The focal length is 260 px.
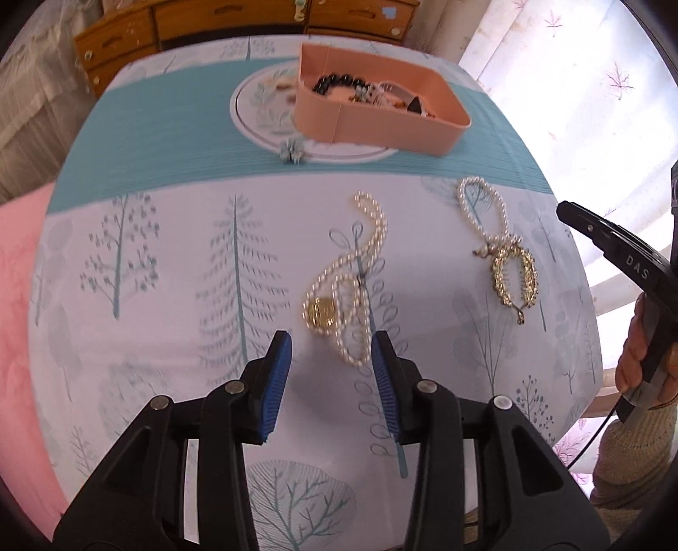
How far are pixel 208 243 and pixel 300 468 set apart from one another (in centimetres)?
16.8

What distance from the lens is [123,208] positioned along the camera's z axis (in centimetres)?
16.7

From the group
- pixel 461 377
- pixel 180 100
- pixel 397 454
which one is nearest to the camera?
pixel 397 454

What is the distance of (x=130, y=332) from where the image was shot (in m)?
0.139

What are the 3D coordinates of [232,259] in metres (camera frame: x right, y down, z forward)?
(-0.069, -0.005, 0.171)

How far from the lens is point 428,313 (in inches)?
7.15

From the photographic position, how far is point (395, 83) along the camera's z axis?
0.271 m

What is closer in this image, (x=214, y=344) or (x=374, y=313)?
(x=214, y=344)

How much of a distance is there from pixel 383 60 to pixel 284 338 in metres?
0.320

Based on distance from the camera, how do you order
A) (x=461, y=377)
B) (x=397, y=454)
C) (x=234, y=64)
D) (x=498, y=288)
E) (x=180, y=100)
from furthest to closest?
(x=234, y=64) > (x=180, y=100) > (x=498, y=288) > (x=461, y=377) > (x=397, y=454)

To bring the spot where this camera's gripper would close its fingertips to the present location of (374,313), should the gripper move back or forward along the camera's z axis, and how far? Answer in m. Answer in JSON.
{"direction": "forward", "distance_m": 0.044}

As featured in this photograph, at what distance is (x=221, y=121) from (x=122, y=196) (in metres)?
0.120

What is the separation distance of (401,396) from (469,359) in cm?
13.4

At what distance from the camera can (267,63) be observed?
0.265 m

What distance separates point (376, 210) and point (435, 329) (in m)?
0.103

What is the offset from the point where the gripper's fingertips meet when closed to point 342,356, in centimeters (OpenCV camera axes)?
(0.7, 2.3, 3.1)

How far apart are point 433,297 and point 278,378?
13.7 centimetres

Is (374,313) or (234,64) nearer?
(374,313)

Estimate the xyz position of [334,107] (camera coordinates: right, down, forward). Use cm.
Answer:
(0.1, -12.8, 18.4)

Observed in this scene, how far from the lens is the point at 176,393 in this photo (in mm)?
133

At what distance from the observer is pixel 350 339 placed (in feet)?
0.546

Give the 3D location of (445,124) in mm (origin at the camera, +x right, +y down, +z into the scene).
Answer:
(104, -132, 200)

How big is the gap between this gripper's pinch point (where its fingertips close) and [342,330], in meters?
0.038

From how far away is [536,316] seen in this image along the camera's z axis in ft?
0.656

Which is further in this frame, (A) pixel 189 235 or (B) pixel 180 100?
(B) pixel 180 100

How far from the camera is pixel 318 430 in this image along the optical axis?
142 mm

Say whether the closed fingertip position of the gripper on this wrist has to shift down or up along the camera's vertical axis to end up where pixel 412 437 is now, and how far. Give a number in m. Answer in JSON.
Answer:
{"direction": "down", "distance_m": 0.016}
